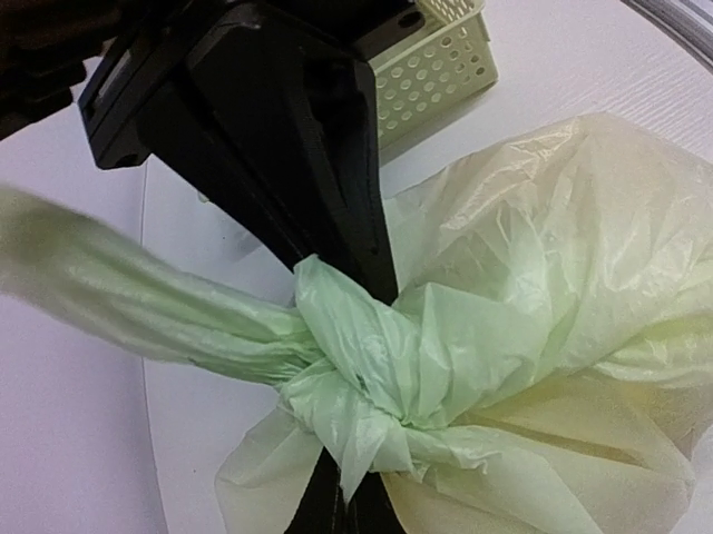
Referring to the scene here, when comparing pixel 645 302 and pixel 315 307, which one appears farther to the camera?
pixel 645 302

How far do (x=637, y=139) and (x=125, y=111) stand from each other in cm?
29.1

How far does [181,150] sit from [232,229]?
1.168ft

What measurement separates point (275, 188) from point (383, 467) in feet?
0.22

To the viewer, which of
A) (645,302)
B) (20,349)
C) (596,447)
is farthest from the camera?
(20,349)

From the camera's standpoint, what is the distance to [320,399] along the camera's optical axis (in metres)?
0.09

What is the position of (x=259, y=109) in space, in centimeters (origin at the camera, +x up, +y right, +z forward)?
(3.2, -1.8, 7.5)

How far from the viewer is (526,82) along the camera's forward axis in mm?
270

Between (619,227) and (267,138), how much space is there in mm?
190

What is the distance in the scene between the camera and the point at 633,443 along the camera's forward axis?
0.530 feet

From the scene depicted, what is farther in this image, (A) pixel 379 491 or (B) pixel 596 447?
(B) pixel 596 447

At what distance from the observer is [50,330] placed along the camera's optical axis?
38.6 cm

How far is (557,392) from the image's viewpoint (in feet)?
0.62

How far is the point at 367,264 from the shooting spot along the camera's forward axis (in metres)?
0.10

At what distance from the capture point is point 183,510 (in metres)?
0.35

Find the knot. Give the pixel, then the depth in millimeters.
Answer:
(369, 377), 82 millimeters

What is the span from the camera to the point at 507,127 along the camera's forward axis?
0.885 feet

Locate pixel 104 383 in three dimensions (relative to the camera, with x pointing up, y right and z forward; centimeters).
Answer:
(-16.5, -32.4, 42.1)
